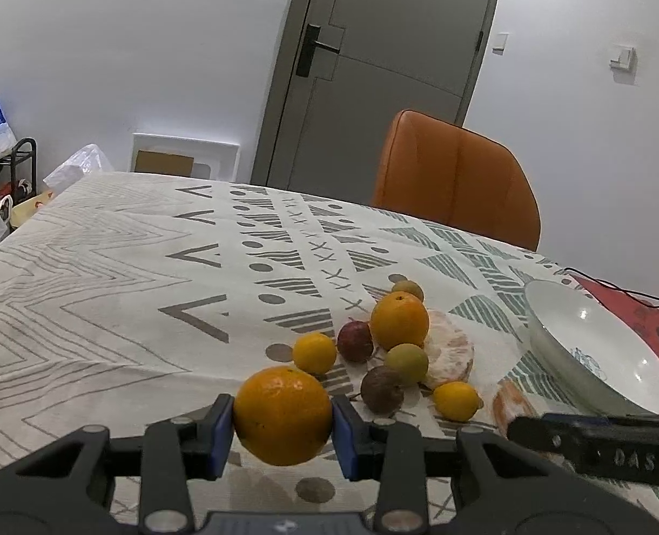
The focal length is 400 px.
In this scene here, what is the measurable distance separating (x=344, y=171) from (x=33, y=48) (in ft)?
4.963

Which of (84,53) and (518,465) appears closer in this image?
(518,465)

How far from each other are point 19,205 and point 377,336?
5.404 ft

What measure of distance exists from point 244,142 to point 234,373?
1.564 metres

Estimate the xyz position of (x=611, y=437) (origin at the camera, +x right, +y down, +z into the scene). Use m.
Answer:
(0.129, 0.069, 0.134)

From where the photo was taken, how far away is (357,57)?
1545mm

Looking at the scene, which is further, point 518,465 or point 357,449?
point 357,449

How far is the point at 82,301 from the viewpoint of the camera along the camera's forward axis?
216mm

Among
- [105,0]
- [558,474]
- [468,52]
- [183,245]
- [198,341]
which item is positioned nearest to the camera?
[558,474]

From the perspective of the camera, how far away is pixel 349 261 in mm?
363

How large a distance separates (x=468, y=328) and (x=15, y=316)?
0.337 metres

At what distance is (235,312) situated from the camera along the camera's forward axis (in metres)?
0.249

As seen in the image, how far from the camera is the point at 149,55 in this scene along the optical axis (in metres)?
1.355

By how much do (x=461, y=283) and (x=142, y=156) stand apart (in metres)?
1.497

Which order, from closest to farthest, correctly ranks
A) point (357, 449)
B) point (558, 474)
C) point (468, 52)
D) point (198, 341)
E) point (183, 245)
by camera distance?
point (558, 474), point (357, 449), point (198, 341), point (183, 245), point (468, 52)

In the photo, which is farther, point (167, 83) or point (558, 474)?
point (167, 83)

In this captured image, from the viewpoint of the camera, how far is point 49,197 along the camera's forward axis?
1374mm

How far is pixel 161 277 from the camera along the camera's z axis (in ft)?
0.870

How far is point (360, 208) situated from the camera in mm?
546

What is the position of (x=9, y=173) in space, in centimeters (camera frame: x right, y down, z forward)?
(-136.9, -46.3, 131.3)

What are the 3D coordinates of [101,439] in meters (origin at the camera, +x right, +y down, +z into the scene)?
(-0.053, 0.040, 0.078)

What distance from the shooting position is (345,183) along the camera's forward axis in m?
1.798

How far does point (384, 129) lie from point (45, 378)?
5.725 feet
